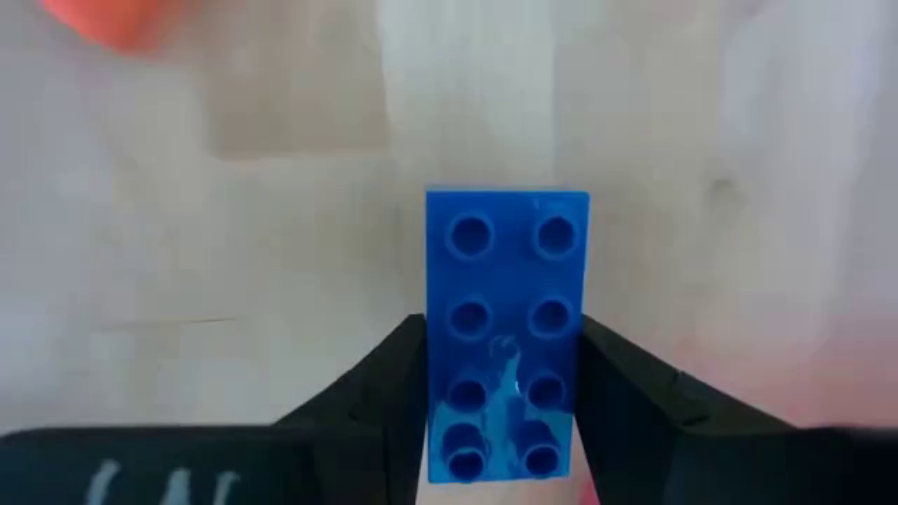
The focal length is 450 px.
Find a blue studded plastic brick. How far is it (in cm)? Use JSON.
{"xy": [507, 236], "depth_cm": 8.7}
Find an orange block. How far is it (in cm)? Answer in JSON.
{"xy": [119, 23], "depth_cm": 9.9}
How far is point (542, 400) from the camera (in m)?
0.093
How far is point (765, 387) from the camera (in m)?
0.154
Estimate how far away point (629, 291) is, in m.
0.143
